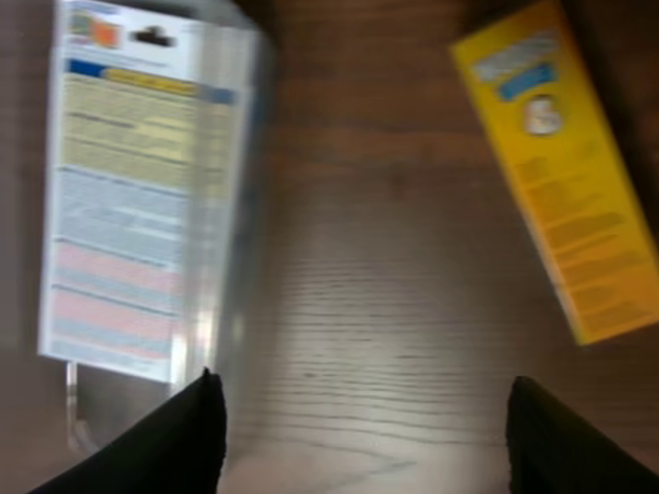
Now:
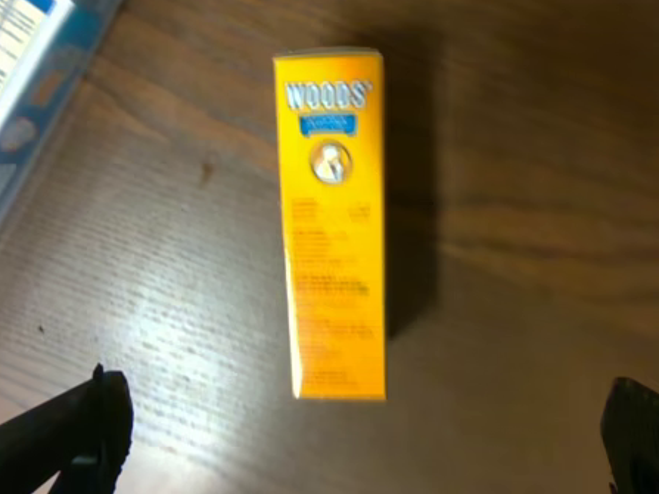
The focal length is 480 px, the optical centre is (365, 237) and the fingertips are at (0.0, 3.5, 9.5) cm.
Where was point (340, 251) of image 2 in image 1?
[581, 193]
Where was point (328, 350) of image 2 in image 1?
[602, 289]
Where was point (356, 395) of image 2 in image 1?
[649, 320]
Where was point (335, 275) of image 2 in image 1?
[583, 216]
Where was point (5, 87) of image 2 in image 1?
[225, 182]
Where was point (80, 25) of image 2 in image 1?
[260, 104]
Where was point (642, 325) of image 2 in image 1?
out of view
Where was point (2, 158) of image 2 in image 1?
[240, 242]
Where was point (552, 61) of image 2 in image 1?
out of view
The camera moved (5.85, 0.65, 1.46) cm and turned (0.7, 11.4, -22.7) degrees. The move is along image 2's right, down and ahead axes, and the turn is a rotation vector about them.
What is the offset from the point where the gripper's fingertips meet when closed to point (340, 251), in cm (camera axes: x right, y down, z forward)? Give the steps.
Same point in image 1: (581, 193)
Lens distortion: small
With the camera's turn undone = (581, 193) rotated by (-0.7, -11.4, 22.7) degrees = (476, 265)
Shift in x = 476 - 340 = 136 px
Pixels from centre = 476 - 365 = 111 px
Depth = (focal length · move right - pixels from centre · move ahead) / shift = (480 · 5.85 - 111 · 1.46) / 136 = (2808 - 162.06) / 136 = 2645.94 / 136 = 19.5 cm
Right of the camera = (x - centre x) · depth / focal length = (340 - 365) · 19.5 / 480 = -1.0 cm
Down from the camera = (y - centre y) · depth / focal length = (251 - 237) · 19.5 / 480 = 0.6 cm
Offset = (right, down, depth) - fingertips = (-1.0, 0.6, 19.5) - (0.0, 3.5, 9.5) = (-1.0, -2.9, 10.0) cm
Would the fingertips close on that exact spot? no
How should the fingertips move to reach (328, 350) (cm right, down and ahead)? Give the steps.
Same point in image 1: (602, 289)
Lens distortion: small
With the camera's turn undone = (602, 289) rotated by (-0.7, -11.4, 22.7) degrees = (459, 355)
Shift in x = 459 - 328 = 131 px
Pixels from centre = 459 - 365 = 94 px
Depth = (focal length · move right - pixels from centre · move ahead) / shift = (480 · 5.85 - 94 · 1.46) / 131 = (2808 - 137.24) / 131 = 2670.76 / 131 = 20.4 cm
Right of the camera = (x - centre x) · depth / focal length = (328 - 365) · 20.4 / 480 = -1.6 cm
Down from the camera = (y - centre y) · depth / focal length = (350 - 237) · 20.4 / 480 = 4.8 cm
Offset = (right, down, depth) - fingertips = (-1.6, 4.8, 20.4) - (0.0, 3.5, 9.5) = (-1.6, 1.3, 10.9) cm
Would the fingertips close on that exact spot? no
